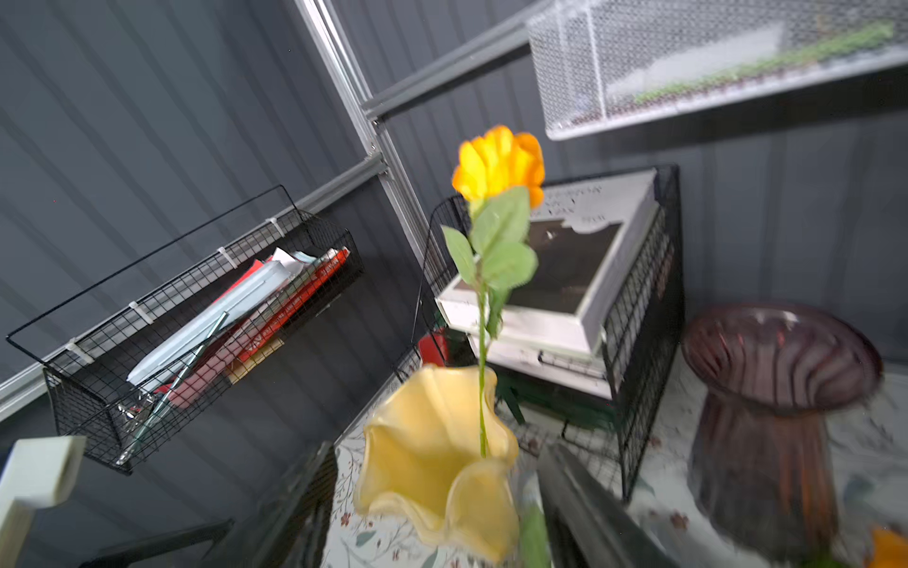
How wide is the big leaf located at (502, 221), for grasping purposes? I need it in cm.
4.5 centimeters
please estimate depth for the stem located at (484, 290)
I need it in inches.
9.4 inches
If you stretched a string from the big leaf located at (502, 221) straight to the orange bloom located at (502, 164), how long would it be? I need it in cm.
4.2 centimeters
